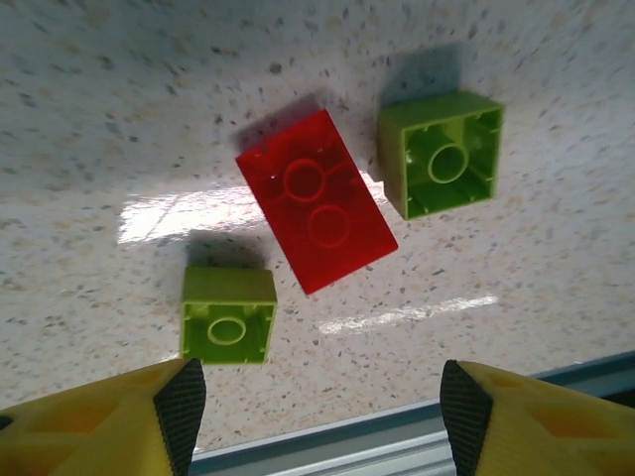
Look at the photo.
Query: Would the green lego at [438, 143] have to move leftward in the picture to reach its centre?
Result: yes
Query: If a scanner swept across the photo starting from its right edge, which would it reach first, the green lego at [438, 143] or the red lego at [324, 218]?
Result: the green lego
